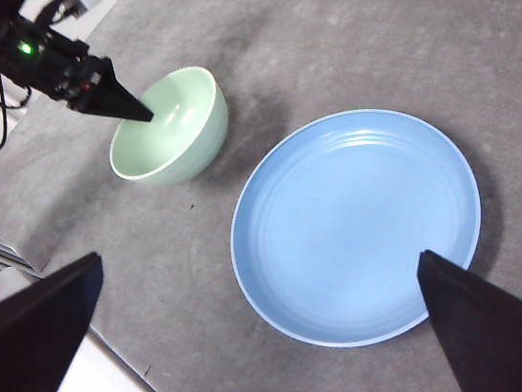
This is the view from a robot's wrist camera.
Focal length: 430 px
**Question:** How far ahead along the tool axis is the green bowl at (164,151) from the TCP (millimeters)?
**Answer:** 367 mm

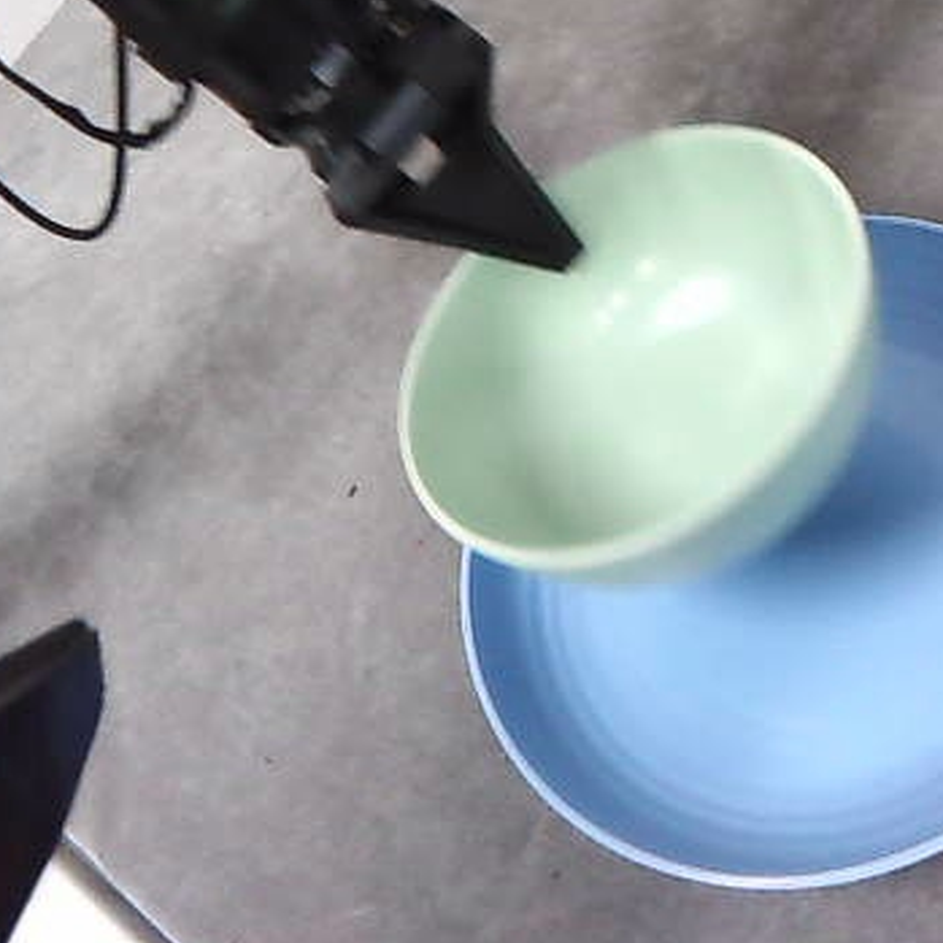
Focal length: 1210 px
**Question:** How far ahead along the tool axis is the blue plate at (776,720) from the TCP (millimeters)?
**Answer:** 165 mm

